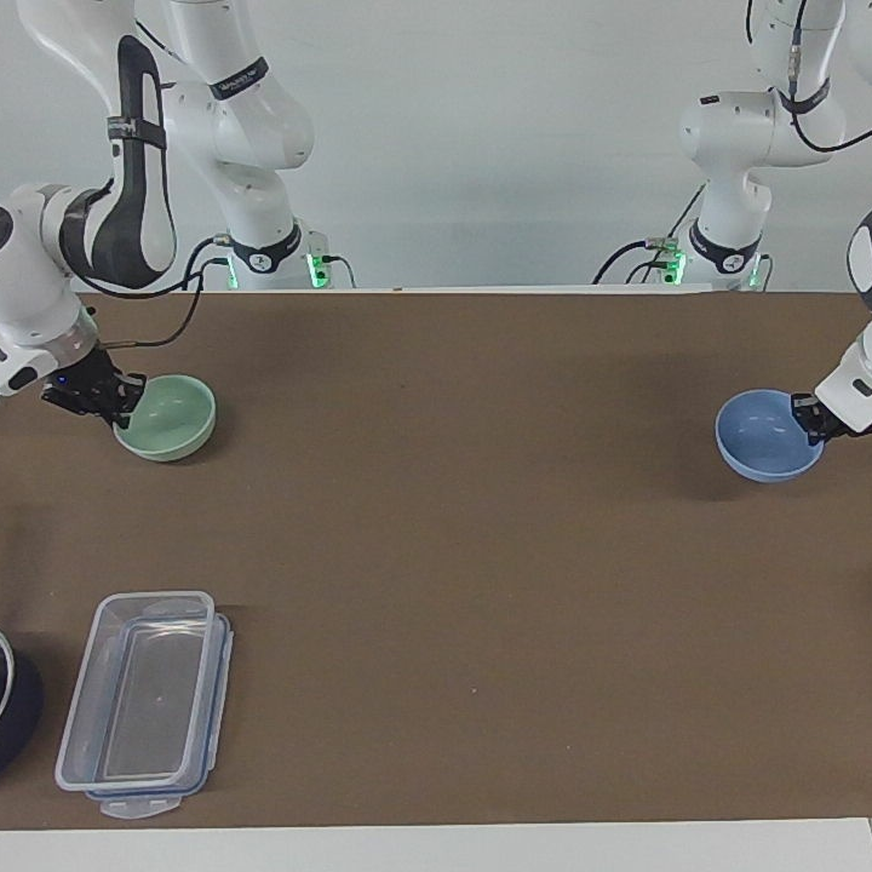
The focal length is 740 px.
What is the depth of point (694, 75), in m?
1.606
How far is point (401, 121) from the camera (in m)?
1.666
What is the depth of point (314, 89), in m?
1.594
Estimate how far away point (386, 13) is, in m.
1.475
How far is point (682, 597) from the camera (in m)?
0.942
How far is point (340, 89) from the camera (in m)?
1.598
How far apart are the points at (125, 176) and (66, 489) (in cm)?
45.7
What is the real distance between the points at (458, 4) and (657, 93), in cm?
46.8
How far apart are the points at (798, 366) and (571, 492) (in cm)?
43.6
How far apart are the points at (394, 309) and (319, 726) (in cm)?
65.9
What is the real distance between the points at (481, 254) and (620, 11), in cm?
68.8
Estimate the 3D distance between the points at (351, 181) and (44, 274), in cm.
110.7
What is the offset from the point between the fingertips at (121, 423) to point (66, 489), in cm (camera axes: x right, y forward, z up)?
-6.6, -2.0, -9.1
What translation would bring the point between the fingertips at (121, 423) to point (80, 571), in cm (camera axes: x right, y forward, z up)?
-0.8, -8.8, -18.9
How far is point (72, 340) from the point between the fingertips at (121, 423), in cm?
21.8
